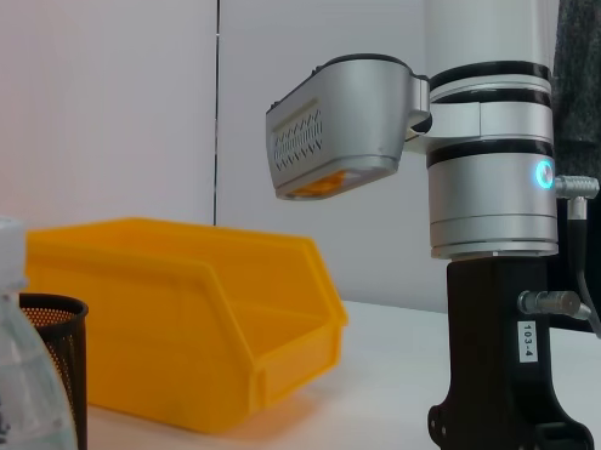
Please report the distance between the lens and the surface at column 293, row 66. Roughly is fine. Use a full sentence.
In this image, the depth of the surface at column 293, row 66 is roughly 91 cm.

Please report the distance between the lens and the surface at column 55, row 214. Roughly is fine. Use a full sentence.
In this image, the depth of the surface at column 55, row 214 is roughly 69 cm.

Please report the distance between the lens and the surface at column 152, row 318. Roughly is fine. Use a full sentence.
In this image, the depth of the surface at column 152, row 318 is roughly 49 cm.

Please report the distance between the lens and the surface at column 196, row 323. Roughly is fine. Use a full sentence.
In this image, the depth of the surface at column 196, row 323 is roughly 47 cm.

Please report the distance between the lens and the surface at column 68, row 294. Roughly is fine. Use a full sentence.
In this image, the depth of the surface at column 68, row 294 is roughly 52 cm.

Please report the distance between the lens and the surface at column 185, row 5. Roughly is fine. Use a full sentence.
In this image, the depth of the surface at column 185, row 5 is roughly 87 cm.

